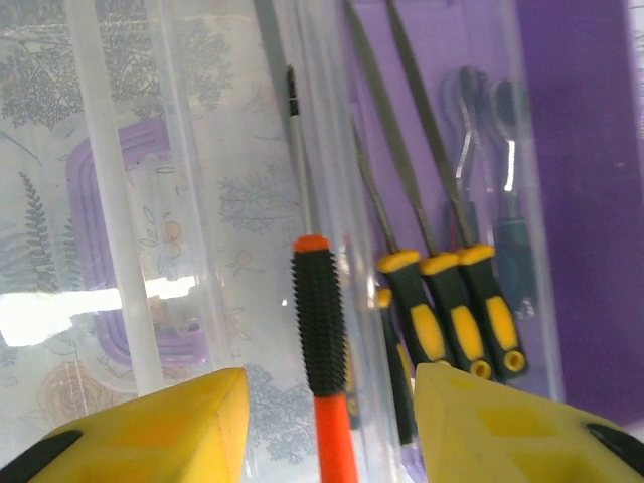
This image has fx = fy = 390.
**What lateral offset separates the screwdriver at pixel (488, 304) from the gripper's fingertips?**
Right: 6.5 cm

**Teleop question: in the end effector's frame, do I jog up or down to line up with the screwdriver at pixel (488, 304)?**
Down

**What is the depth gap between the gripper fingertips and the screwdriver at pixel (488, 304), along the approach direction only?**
6.5 cm

